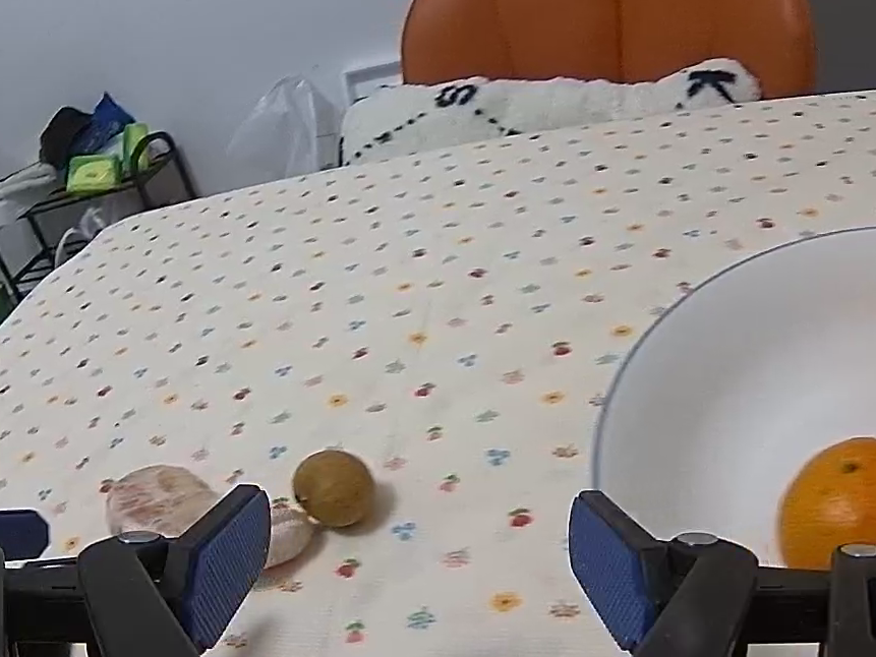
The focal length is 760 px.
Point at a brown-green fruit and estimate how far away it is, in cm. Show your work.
Location: (334, 486)
Opposite edges: (293, 489), (373, 489)
Size in the image = 373 − 293 = 80 px
Actual size ≈ 2.6 cm
Depth = focal length × actual size ÷ size in the image = 760 × 2.6 ÷ 80 = 24.7 cm
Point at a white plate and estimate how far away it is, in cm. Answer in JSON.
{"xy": [780, 358], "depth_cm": 23.1}
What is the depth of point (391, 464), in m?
0.267
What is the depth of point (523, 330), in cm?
31.2
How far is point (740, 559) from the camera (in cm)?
8.8
